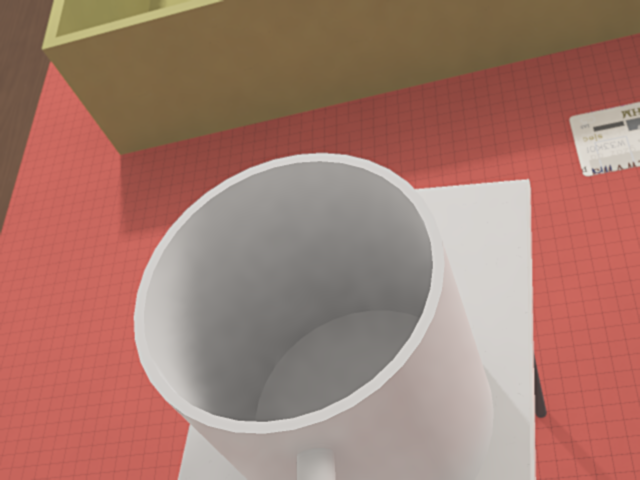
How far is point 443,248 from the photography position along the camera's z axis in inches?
9.02

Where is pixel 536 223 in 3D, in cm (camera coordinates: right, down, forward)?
(14.0, -1.1, 56.1)

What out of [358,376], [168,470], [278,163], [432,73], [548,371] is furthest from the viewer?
[432,73]

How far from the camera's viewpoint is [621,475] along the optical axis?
0.456 meters

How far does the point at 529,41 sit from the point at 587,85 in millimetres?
54

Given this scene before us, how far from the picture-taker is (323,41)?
62.7 centimetres

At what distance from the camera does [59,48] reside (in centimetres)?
62.7

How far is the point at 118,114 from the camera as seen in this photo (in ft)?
2.238

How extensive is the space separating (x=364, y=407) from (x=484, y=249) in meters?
0.139

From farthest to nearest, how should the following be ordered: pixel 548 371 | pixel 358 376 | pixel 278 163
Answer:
pixel 548 371 > pixel 358 376 > pixel 278 163

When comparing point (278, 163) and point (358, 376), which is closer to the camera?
point (278, 163)

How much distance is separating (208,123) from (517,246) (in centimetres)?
40.8

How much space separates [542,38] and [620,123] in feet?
0.298

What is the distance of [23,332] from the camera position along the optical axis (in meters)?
0.639

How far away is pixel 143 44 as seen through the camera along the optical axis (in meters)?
0.626

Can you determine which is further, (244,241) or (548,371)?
(548,371)

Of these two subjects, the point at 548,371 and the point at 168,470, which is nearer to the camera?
the point at 548,371

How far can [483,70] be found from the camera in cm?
65.2

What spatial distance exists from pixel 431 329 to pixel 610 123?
0.420 meters

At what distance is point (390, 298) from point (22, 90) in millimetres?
1980

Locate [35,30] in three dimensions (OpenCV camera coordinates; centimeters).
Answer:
(-73.7, -54.3, 224.4)

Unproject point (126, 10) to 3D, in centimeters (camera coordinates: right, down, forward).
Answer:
(-17.2, -20.4, 76.9)

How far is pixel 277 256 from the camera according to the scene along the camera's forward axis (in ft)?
0.968
